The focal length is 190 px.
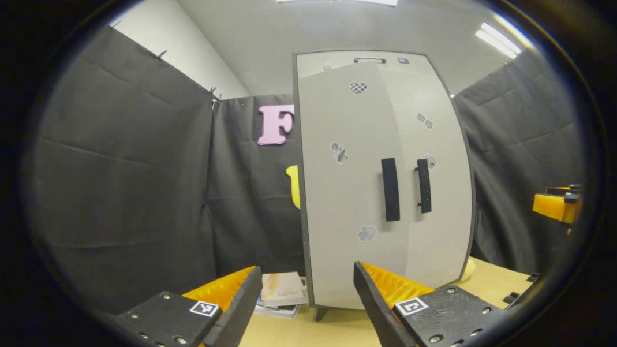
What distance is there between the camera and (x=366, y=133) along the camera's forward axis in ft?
1.467

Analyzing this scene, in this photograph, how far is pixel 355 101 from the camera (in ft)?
1.529

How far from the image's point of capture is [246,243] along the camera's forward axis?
102.6 cm

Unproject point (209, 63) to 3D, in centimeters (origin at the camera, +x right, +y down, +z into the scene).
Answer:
(-123.6, -158.5, 170.6)

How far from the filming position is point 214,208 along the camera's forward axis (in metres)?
1.048

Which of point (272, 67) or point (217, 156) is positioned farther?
point (272, 67)

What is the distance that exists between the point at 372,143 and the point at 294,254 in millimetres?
920

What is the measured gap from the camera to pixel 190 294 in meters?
0.074

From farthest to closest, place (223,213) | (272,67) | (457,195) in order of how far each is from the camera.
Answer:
(272,67), (223,213), (457,195)

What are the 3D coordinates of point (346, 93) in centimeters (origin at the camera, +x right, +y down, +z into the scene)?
(11.0, -25.8, 47.8)

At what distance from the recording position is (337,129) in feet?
1.577

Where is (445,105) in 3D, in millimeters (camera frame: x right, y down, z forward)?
(452, -250, 444)

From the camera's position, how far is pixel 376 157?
1.421 feet

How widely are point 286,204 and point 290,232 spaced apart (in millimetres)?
199

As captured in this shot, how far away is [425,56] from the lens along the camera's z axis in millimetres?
475

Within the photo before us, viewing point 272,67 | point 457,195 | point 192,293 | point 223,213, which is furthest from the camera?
point 272,67

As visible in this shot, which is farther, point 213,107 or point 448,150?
point 213,107

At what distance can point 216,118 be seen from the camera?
1173mm

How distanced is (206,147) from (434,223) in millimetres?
1301

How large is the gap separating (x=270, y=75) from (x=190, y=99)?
2.183 metres

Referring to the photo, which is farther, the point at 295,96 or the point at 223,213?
the point at 223,213

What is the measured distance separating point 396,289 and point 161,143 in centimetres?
107.5

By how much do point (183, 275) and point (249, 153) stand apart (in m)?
0.940
